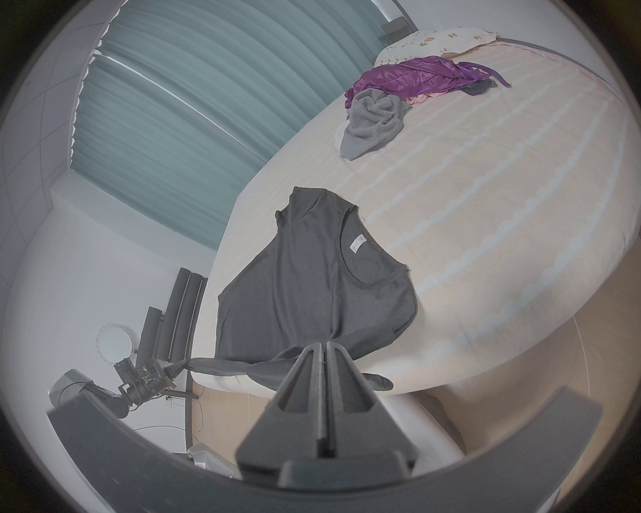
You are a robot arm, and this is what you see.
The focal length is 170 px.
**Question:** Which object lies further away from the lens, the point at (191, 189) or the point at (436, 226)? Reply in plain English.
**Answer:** Comparing the point at (191, 189) with the point at (436, 226), the object at greater depth is the point at (191, 189).

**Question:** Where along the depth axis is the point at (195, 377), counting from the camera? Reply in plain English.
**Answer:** The picture puts the point at (195, 377) at a depth of 56.7 centimeters.

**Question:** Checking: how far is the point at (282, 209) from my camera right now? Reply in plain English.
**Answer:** In this image, the depth of the point at (282, 209) is roughly 55.3 centimeters.

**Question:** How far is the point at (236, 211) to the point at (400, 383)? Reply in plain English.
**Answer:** The 3D distance between the point at (236, 211) and the point at (400, 383) comes to 137.5 centimeters.

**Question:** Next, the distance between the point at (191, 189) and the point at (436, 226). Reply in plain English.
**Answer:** The distance separating the point at (191, 189) and the point at (436, 226) is roughly 226.9 centimeters.

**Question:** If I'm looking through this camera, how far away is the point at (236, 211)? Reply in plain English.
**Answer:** The point at (236, 211) lies at roughly 121.7 centimeters from the camera.

